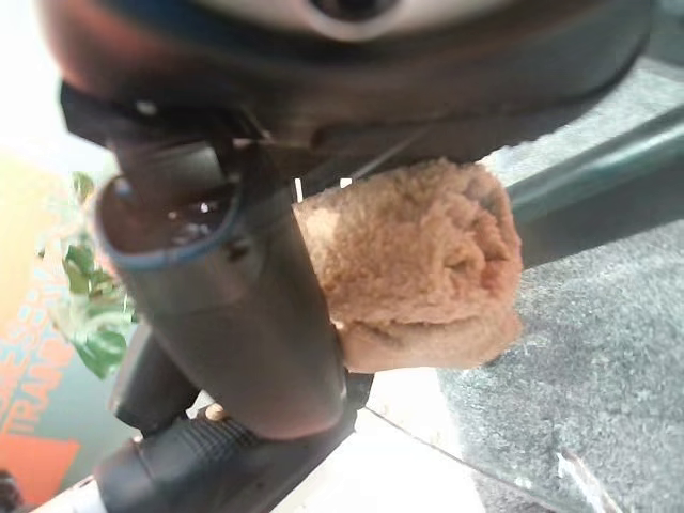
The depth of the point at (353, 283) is 8.6 centimeters.
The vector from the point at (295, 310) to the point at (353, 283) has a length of 1.9 centimeters.
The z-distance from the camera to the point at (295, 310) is 7.4 centimeters.
